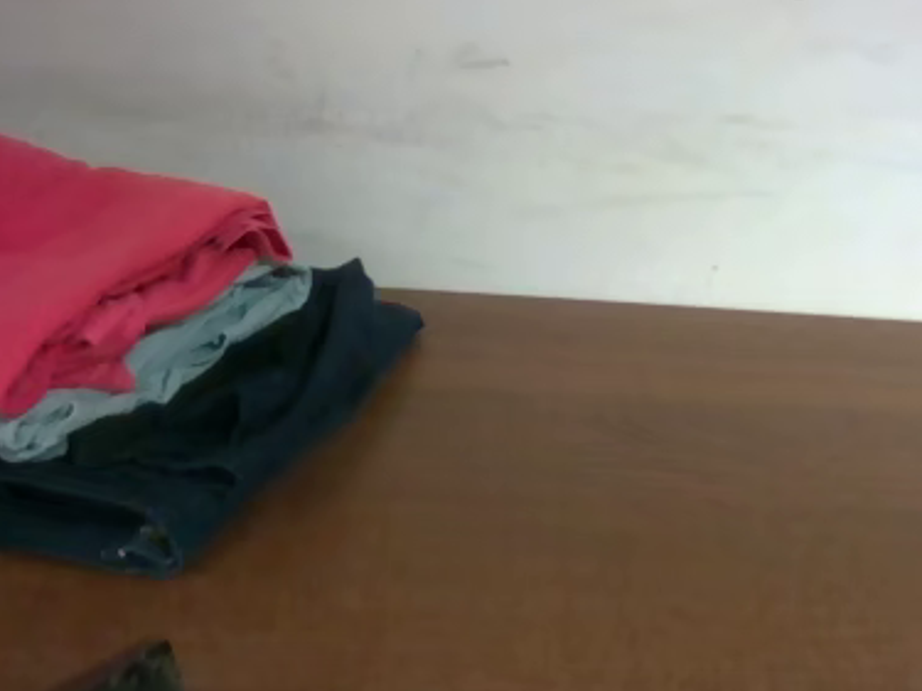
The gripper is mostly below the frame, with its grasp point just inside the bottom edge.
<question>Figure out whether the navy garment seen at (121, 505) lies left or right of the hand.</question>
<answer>Left, judging by the image.</answer>
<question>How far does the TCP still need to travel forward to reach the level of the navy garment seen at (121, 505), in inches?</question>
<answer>Estimated 8 inches.</answer>
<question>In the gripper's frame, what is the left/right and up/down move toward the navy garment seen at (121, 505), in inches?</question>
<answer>Shift 7 inches left and 4 inches down.</answer>
